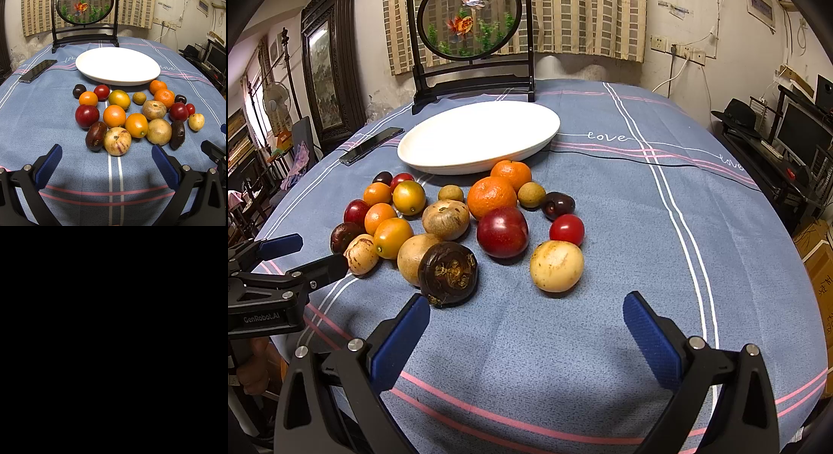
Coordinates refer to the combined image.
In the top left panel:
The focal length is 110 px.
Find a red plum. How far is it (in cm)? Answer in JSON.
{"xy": [87, 116], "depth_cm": 16.1}
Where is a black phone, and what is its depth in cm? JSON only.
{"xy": [37, 71], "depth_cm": 30.6}
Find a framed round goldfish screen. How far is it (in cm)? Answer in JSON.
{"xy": [85, 23], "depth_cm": 43.3}
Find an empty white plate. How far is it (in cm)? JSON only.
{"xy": [118, 66], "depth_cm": 32.6}
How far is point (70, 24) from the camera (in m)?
0.77
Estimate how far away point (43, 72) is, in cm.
30.8
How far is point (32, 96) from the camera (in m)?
0.23
